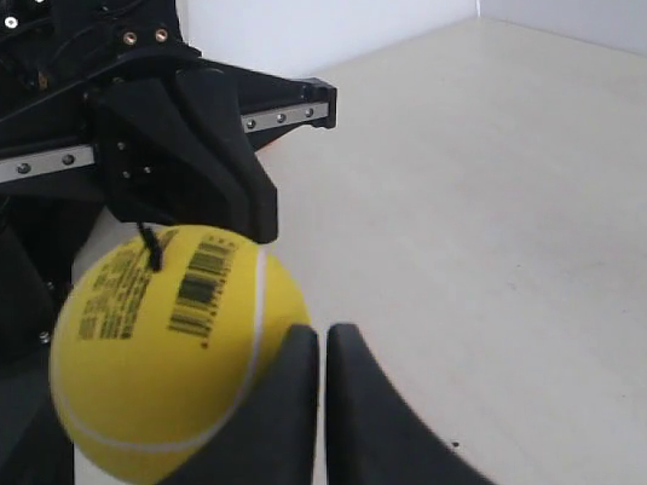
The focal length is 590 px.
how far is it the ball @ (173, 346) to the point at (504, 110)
Roughly 23.7 in
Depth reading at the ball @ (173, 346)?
Roughly 4.3 in
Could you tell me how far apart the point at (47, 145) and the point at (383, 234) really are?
Roughly 12.7 in
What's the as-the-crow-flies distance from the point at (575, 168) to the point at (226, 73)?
Roughly 15.5 in
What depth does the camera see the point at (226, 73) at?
Roughly 8.7 in
